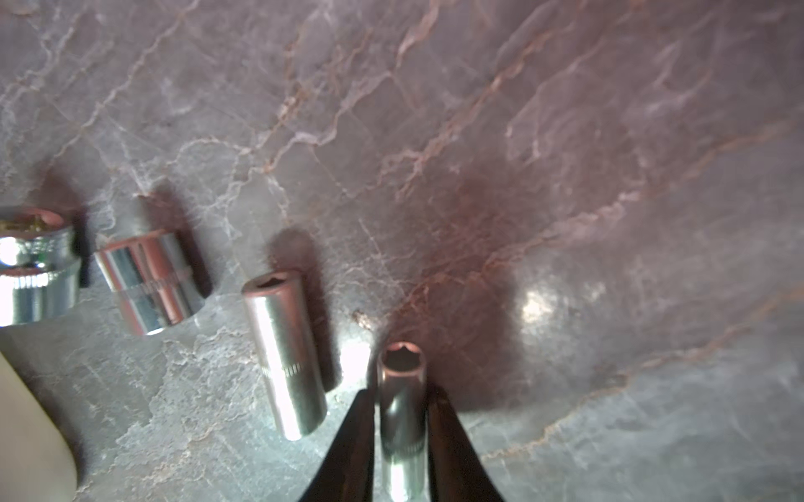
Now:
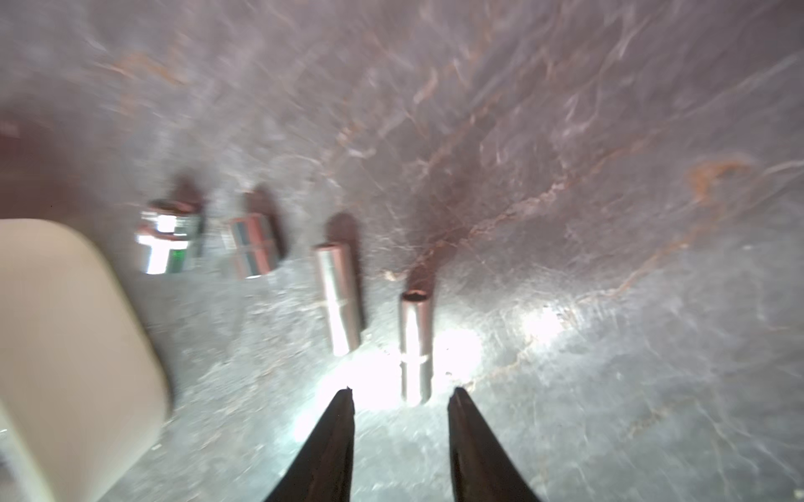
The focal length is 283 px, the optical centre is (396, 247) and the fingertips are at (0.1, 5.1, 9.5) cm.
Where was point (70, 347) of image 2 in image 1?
out of view
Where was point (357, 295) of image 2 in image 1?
[317, 348]
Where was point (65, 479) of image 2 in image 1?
out of view
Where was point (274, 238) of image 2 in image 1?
[190, 267]
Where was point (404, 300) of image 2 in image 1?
[386, 368]
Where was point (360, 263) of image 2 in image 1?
[321, 302]
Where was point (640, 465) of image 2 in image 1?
out of view
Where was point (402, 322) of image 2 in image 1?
[383, 397]
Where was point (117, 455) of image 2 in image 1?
out of view
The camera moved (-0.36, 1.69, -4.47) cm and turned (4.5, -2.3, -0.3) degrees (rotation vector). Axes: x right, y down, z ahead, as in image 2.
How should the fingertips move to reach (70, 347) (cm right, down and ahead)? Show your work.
Match in image 1: out of view, so can't triangulate
Depth by eye ≈ 12.7 cm
Right of the camera ≈ -14.8 cm
Down from the camera ≈ 4.3 cm
Offset = (right, down, depth) − fingertips = (-14.8, 4.3, 12.7) − (0.1, 5.1, 9.5) = (-14.9, -0.8, 3.2) cm
Between the fingers? no
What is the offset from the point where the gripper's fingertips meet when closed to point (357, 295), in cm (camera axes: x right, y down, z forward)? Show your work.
Match in image 1: (317, 348)
Lens distortion: small
Corrected for the turn = (317, 348) rotated by (-4.5, 2.3, 0.3) degrees = (326, 372)
Shift in y = 372 − 295 = 77 px
Pixels from centre = 372 − 247 = 125 px
Depth = (focal length × move down − pixels from centre × move ahead) ÷ shift = (283 × 1.69 − 125 × (-4.47)) ÷ 77 = (478.27 − (-558.75)) ÷ 77 = 1037.02 ÷ 77 = 13.5 cm
Right of the camera ≈ -1.9 cm
Down from the camera ≈ 2.1 cm
Offset = (right, down, depth) − fingertips = (-1.9, 2.1, 13.5) − (0.1, 5.1, 9.5) = (-2.0, -3.0, 4.0) cm
Between the fingers? no
